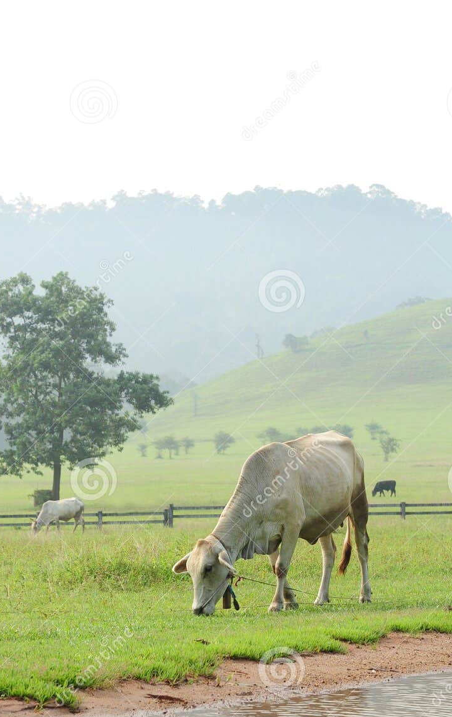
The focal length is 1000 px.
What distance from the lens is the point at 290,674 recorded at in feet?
35.5

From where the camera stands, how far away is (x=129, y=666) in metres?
10.3

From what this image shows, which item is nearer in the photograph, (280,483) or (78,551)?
(280,483)

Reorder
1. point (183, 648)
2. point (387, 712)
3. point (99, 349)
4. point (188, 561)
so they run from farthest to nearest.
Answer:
1. point (99, 349)
2. point (188, 561)
3. point (183, 648)
4. point (387, 712)

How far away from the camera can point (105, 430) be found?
45.5 meters

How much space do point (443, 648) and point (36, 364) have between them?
34.9 m

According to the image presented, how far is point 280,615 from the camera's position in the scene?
48.5 ft

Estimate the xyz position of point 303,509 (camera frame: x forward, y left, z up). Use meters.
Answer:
(16.38, -1.27, -2.50)

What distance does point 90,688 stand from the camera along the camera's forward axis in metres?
9.74

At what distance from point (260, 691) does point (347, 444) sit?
881cm

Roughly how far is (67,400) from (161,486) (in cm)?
3365

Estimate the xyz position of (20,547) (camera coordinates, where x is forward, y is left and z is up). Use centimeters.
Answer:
(2518, 526, -483)

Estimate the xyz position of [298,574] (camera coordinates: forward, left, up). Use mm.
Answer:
(19890, -1450, -4340)

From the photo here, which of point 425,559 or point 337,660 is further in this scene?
point 425,559

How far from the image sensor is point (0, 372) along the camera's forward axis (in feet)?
149

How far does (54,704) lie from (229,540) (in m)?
6.16

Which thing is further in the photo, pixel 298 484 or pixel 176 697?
pixel 298 484

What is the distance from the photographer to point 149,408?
46.6m

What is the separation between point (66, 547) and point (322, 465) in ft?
28.3

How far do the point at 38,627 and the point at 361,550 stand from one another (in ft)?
22.9

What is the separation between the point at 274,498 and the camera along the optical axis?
15922 millimetres

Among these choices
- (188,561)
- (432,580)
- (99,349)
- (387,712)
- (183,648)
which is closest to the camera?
(387,712)

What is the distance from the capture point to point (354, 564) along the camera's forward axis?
23.0m
